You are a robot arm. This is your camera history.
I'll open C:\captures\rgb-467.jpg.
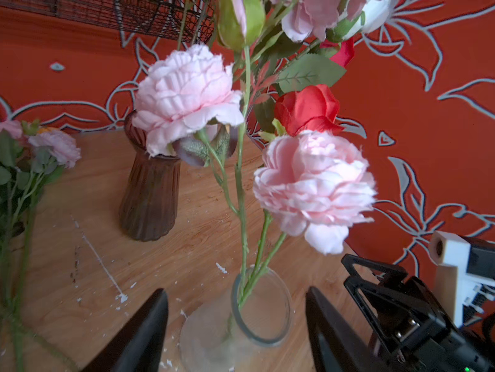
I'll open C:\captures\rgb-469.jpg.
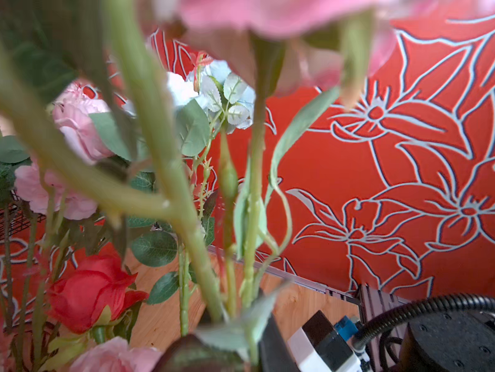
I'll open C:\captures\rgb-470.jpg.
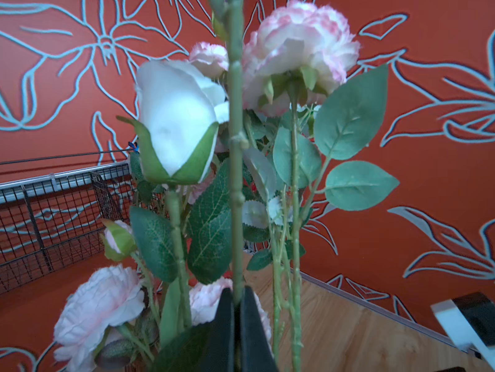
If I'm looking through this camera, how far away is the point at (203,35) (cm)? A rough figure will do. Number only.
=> 63
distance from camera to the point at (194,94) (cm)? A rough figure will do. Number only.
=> 9
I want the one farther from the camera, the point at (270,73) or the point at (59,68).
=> point at (59,68)
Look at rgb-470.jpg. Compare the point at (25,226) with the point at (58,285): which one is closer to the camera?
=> point at (25,226)
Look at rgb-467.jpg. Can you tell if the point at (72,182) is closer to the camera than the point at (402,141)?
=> yep
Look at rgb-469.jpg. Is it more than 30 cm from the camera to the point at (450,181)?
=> yep
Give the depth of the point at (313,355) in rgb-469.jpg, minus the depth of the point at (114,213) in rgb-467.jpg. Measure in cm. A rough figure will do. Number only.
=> -20
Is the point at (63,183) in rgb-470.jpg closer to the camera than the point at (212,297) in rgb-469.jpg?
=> nope
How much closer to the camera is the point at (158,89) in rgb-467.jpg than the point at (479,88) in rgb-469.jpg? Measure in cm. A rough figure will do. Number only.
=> 30
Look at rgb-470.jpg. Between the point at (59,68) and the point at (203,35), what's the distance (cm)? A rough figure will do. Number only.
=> 41
